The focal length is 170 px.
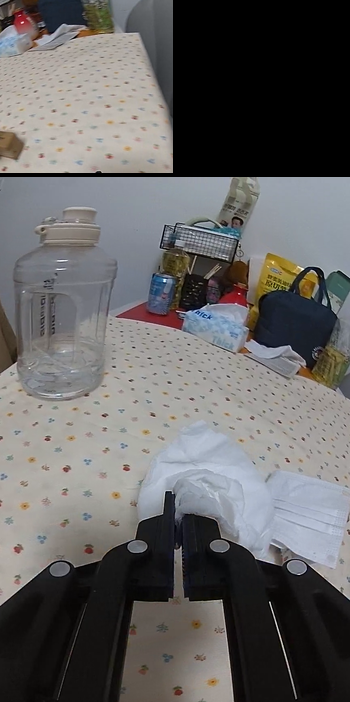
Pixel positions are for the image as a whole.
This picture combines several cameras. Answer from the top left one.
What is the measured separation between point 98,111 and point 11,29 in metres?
0.445

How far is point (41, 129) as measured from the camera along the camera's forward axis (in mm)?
242

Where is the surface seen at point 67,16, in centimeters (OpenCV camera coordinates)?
(-5.1, -26.5, 59.5)

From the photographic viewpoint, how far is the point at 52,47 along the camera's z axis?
1.658 feet

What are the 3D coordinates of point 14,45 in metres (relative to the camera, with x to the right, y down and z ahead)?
(-0.223, -0.143, 0.510)

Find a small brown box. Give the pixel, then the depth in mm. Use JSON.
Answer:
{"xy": [5, 145], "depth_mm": 185}

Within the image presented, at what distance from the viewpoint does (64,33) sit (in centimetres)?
60.5

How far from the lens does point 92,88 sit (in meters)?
0.309

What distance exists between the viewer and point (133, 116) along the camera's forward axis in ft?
0.783

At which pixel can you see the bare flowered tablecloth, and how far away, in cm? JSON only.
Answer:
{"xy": [76, 110], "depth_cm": 26.6}

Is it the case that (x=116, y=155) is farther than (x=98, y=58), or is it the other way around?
(x=98, y=58)

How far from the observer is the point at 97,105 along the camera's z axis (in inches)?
10.56

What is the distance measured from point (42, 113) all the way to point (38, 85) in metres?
0.092

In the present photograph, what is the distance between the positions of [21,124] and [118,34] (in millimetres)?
387

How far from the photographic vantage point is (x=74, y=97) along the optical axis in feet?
0.968

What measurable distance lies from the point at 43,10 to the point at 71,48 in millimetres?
246

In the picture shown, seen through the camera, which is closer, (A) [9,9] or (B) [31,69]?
(B) [31,69]

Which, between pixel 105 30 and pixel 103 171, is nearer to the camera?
pixel 103 171

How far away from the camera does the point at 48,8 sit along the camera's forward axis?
0.587m
